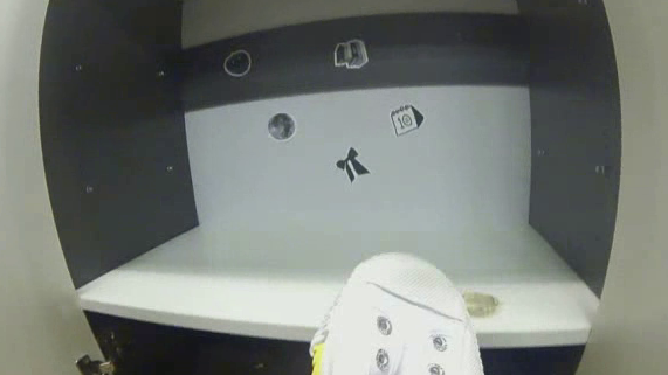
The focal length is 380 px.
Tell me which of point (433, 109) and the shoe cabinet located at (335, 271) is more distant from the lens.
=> Point (433, 109).
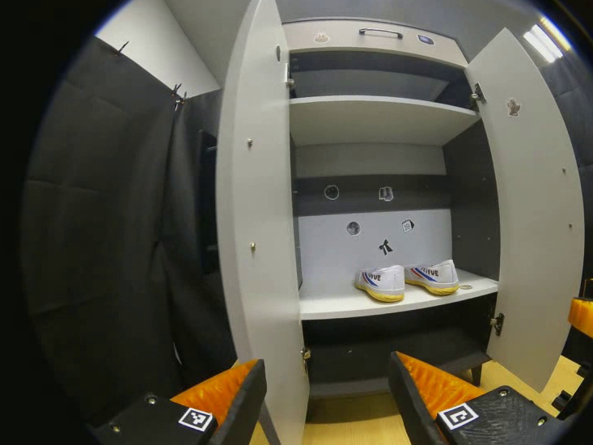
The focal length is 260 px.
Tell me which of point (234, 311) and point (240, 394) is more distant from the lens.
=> Point (234, 311).
